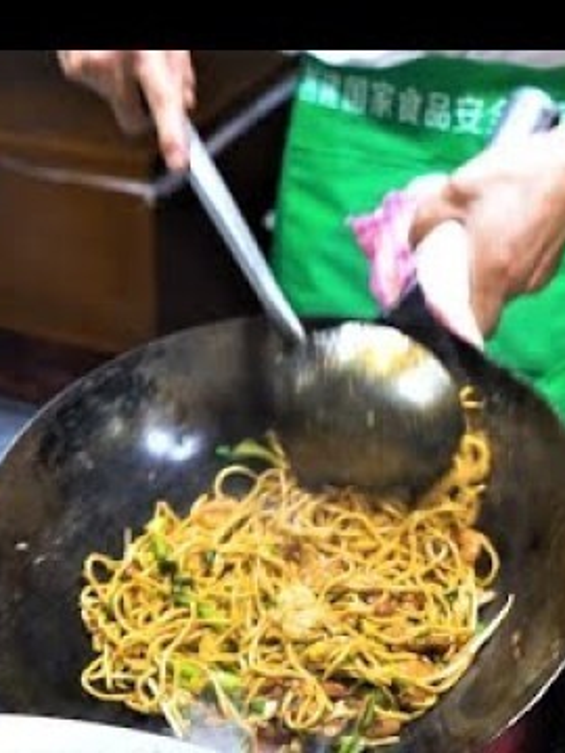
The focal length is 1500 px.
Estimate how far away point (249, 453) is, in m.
1.11
